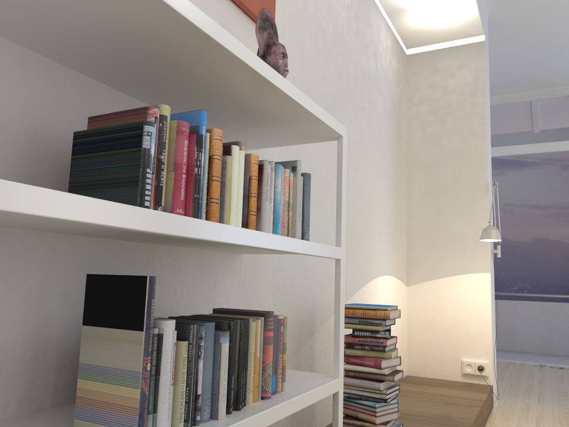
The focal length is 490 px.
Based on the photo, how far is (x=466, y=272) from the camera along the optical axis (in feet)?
14.0

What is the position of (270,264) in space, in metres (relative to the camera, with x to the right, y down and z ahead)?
(-0.06, 0.24, 2.27)

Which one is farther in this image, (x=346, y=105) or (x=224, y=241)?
(x=346, y=105)

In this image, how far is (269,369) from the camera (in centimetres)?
142

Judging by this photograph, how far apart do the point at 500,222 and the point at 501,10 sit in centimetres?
777

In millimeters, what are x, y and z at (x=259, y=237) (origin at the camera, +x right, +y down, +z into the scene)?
(-65, 62, 1291)

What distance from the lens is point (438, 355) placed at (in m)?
4.30

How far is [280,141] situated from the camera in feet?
6.44

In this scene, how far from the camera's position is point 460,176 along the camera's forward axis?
4.41 meters

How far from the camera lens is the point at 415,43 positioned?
4.68 meters

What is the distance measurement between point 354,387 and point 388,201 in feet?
6.45

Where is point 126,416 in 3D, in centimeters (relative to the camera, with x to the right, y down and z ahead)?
(-32, 41, 100)

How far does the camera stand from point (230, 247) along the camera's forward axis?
1.62 meters

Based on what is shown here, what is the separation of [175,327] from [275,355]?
43 centimetres

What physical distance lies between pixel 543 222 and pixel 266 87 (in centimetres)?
1211

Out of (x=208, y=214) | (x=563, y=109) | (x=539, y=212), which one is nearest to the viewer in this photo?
(x=208, y=214)

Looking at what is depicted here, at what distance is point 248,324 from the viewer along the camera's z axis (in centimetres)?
135

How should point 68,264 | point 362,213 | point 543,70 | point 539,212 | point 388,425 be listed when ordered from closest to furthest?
1. point 68,264
2. point 388,425
3. point 362,213
4. point 543,70
5. point 539,212

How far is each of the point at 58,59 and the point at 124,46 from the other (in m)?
0.21

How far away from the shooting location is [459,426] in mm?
2858

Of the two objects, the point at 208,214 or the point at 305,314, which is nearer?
the point at 208,214

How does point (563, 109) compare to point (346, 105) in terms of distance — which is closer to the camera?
point (346, 105)

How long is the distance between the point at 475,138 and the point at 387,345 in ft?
8.89
